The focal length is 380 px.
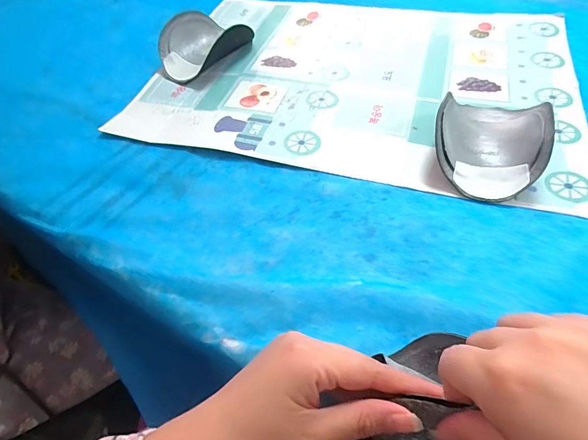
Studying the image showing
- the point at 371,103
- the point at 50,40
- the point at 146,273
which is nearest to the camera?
the point at 146,273

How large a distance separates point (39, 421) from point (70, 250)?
289mm

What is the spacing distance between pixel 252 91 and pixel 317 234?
23.7cm

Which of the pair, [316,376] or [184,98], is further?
[184,98]

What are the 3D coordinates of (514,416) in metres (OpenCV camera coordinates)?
(0.078, 0.069, 0.136)

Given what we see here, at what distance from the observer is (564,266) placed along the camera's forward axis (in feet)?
1.007

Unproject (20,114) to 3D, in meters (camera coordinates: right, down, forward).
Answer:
(-0.347, -0.134, 0.482)

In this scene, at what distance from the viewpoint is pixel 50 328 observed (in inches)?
21.14

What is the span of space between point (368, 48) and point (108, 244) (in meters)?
0.425

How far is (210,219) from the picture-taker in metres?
0.366

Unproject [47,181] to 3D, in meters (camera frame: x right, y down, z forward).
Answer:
(-0.271, -0.042, 0.419)

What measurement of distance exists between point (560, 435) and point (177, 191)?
1.165 ft

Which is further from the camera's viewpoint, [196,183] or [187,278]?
[196,183]

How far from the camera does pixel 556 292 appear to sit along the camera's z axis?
29.2 cm

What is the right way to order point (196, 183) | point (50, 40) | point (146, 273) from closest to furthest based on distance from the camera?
point (146, 273) → point (196, 183) → point (50, 40)

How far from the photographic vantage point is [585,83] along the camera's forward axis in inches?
17.79

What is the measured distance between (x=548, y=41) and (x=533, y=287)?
39.5 cm

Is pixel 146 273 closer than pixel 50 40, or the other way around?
pixel 146 273

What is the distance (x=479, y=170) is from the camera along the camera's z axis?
0.367m

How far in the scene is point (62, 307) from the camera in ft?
1.887

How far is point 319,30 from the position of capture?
582 millimetres

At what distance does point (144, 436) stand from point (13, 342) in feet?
1.324

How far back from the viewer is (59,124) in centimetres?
47.0
